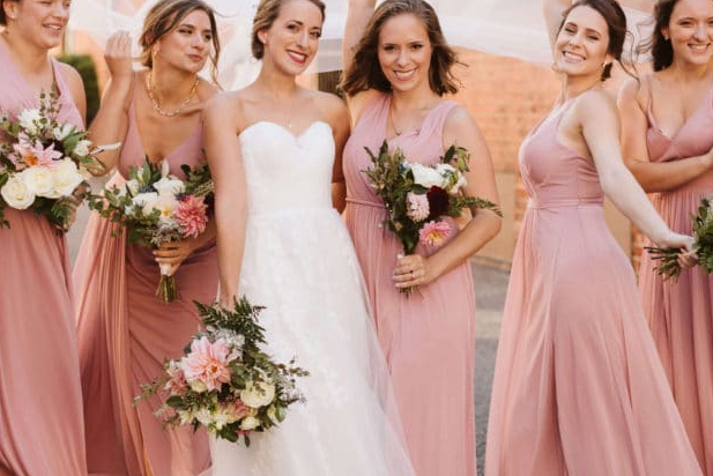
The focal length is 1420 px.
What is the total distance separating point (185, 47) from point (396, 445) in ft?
6.07

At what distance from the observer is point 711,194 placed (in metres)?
5.34

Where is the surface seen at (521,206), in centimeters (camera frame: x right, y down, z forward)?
(157, -30, 1350)

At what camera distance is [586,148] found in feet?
17.1

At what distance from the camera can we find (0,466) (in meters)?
5.27

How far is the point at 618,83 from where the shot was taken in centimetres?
898

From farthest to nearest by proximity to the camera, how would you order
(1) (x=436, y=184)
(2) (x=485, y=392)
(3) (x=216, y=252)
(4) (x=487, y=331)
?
(4) (x=487, y=331)
(2) (x=485, y=392)
(3) (x=216, y=252)
(1) (x=436, y=184)

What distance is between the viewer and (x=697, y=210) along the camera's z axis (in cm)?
530

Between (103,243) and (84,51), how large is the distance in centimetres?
2765

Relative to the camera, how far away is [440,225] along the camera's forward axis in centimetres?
496

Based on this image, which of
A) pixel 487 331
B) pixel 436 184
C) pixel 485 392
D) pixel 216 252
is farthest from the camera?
pixel 487 331

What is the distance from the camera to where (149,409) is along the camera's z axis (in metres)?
5.95

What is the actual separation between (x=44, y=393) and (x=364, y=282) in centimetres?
130

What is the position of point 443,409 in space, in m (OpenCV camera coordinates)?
(0.31, 0.61, 5.07)

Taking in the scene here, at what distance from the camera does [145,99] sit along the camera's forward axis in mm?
5880

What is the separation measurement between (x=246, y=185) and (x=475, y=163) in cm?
83

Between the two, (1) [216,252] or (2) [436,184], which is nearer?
(2) [436,184]

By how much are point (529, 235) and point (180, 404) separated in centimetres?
151

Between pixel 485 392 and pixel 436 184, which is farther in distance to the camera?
pixel 485 392

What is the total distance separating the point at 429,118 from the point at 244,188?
0.71 meters

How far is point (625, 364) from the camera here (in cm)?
509

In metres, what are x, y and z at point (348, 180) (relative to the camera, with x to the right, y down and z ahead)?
(-0.03, -0.21, 5.26)

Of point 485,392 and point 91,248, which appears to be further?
point 485,392
